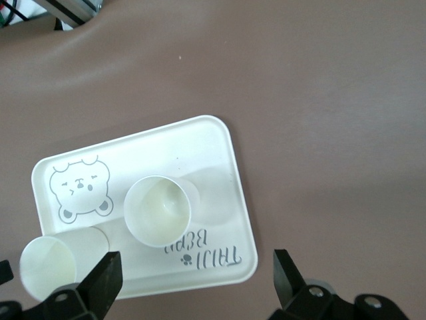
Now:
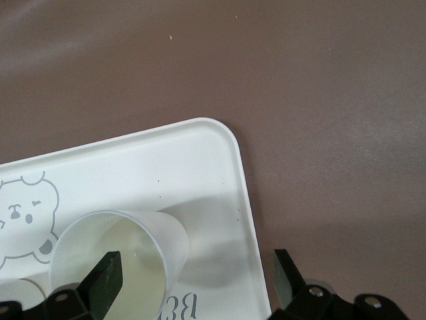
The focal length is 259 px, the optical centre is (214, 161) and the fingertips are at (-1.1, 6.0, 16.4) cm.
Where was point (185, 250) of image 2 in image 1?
[198, 202]
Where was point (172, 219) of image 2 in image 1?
[188, 182]
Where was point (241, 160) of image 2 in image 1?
[231, 142]
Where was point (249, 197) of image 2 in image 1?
[237, 166]
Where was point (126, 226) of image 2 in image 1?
[158, 188]
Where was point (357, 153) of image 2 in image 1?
[306, 134]
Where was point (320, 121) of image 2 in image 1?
[283, 113]
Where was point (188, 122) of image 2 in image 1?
[194, 118]
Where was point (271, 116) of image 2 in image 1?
[251, 111]
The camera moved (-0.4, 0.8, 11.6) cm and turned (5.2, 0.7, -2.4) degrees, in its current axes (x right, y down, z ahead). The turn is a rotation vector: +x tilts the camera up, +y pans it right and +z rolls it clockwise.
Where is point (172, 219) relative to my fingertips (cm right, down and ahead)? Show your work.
Match in image 1: (188, 182)
Lens distortion: small
Corrected for the turn = (188, 182) rotated by (-5.2, -0.7, 2.4) degrees = (183, 205)
Shift in y = 205 - 219 = -14 px
Pixels from centre = 205 - 161 = 44 px
Depth = (focal length · move down - pixels from centre · move ahead) / shift = (259 · 0.8 - 44 · 11.6) / (-14) = (207.2 - 510.4) / (-14) = -303.2 / (-14) = 21.7 cm
Right of the camera = (x - centre x) · depth / focal length = (172 - 214) · 21.7 / 259 = -3.5 cm
Down from the camera = (y - centre y) · depth / focal length = (219 - 161) · 21.7 / 259 = 4.9 cm
Offset = (right, down, depth) - fingertips = (-3.5, 4.9, 21.7) - (-1.1, 6.0, 16.4) = (-2.4, -1.1, 5.3) cm
Would the fingertips close on that exact spot? no
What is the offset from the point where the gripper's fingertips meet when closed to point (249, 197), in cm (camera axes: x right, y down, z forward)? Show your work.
Match in image 1: (237, 166)
Lens distortion: small, but the shift is too small to rely on once the turn is undone
Depth ≈ 22.3 cm
Right of the camera = (x - centre x) · depth / focal length = (249 - 214) · 22.3 / 259 = 3.0 cm
Down from the camera = (y - centre y) · depth / focal length = (197 - 161) · 22.3 / 259 = 3.1 cm
Offset = (right, down, depth) - fingertips = (3.0, 3.1, 22.3) - (-1.1, 6.0, 16.4) = (4.1, -2.9, 5.9) cm
Would the fingertips close on that exact spot? no
